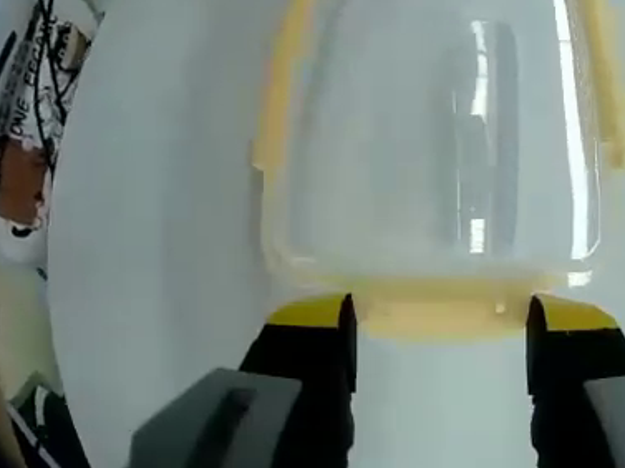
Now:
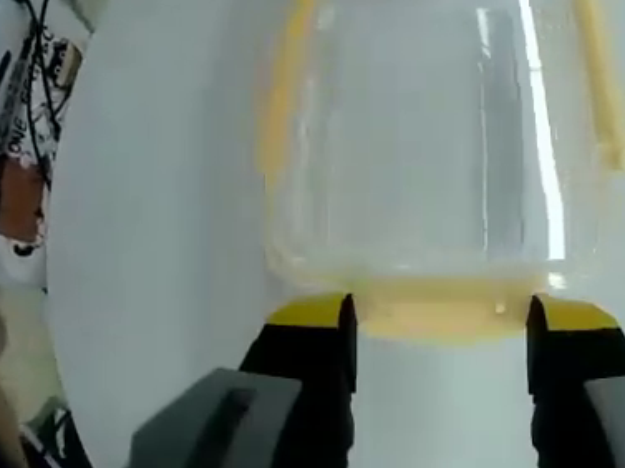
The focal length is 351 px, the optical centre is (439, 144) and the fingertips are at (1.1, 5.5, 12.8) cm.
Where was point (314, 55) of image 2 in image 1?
[312, 49]
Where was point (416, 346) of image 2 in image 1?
[415, 345]
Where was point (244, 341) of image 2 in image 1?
[243, 340]
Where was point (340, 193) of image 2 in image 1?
[335, 187]
